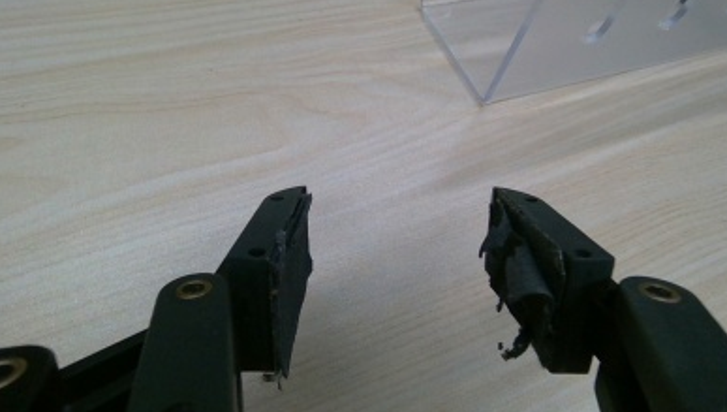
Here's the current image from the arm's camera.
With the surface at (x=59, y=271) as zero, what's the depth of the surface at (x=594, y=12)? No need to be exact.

The surface at (x=594, y=12) is farther by 2 cm.

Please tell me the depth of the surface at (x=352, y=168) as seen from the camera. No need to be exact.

15 cm from the camera.

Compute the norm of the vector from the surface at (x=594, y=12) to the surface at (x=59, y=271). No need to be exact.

20 cm or so.

